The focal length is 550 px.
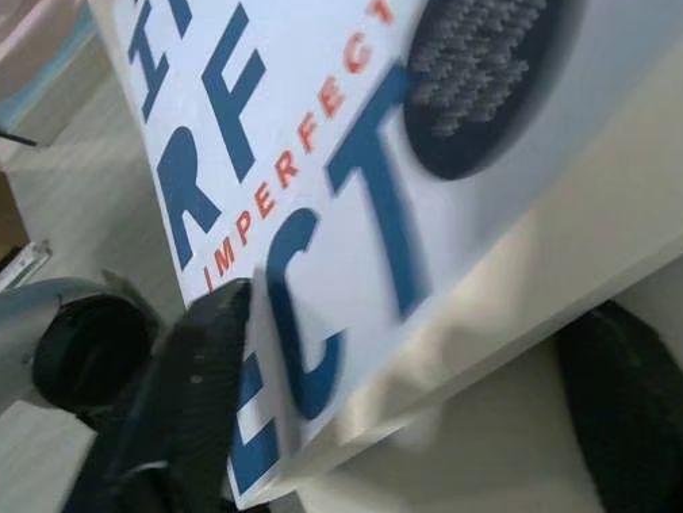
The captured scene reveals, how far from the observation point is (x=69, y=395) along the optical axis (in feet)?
1.254

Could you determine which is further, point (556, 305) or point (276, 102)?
point (276, 102)

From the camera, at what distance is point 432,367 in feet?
0.270

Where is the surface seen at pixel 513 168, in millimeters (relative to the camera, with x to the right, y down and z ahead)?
(22, -11, 71)

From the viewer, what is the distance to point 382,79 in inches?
3.60

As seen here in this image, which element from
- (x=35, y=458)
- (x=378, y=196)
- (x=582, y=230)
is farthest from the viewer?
(x=35, y=458)

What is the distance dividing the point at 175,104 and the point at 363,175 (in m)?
0.083

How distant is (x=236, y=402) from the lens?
9.1cm

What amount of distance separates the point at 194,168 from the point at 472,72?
0.086 metres

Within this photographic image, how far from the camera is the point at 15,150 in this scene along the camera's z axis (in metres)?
0.949

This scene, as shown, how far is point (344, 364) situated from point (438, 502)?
0.106 ft

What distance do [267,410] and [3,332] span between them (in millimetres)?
309

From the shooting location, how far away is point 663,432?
0.229ft

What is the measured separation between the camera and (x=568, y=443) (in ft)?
0.304

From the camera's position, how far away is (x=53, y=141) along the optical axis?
924 mm

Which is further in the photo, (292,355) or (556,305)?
(292,355)

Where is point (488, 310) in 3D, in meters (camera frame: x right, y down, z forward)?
(0.020, 0.007, 0.076)

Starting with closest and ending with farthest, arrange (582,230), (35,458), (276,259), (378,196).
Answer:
(582,230), (378,196), (276,259), (35,458)

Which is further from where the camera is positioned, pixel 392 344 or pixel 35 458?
pixel 35 458

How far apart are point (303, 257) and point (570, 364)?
0.164 ft

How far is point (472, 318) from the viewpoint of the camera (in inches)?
3.05

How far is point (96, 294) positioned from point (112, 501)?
38.6 cm

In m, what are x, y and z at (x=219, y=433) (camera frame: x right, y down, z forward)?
(-0.018, 0.026, 0.084)
